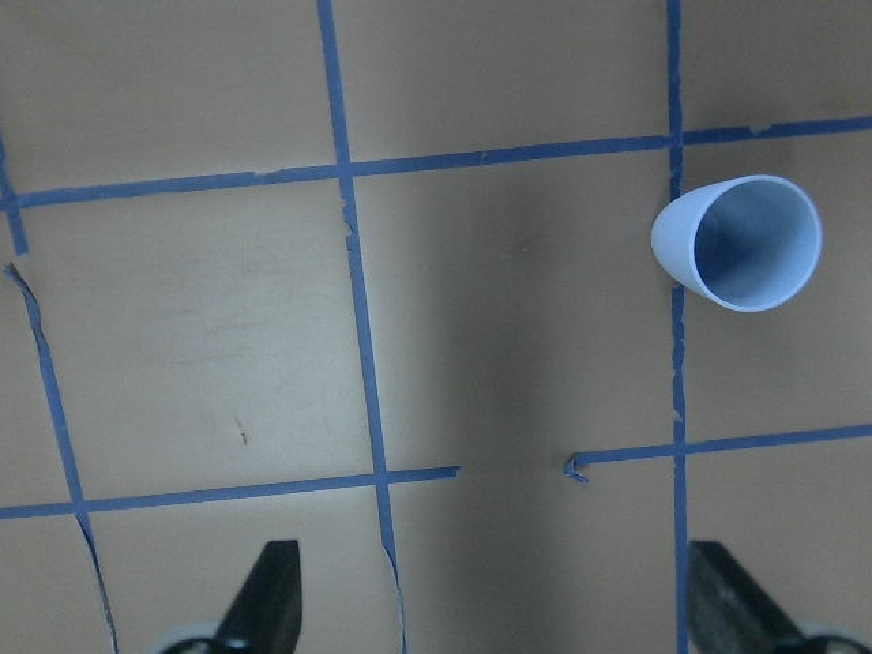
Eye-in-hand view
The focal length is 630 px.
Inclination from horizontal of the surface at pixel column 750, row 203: 80°
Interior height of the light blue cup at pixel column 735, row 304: 8 centimetres
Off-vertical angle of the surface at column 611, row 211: 90°
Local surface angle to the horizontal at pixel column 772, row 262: 75°
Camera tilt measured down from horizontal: 79°
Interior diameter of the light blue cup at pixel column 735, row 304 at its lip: 8 centimetres
